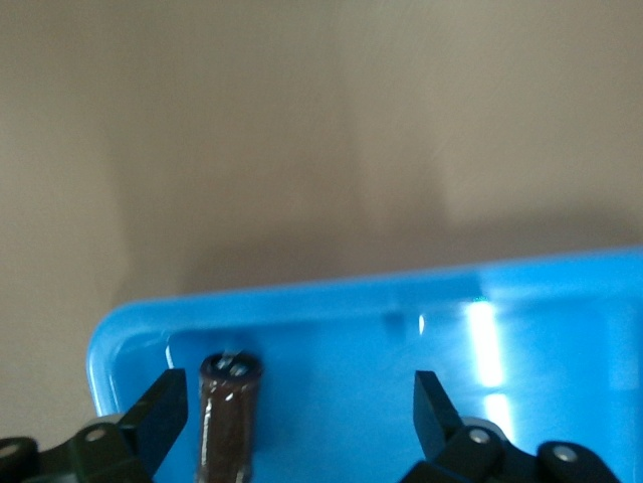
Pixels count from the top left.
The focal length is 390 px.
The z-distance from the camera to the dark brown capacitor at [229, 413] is 0.182 m.
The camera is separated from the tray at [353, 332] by 0.186 m.
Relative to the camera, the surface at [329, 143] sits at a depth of 0.174 m.
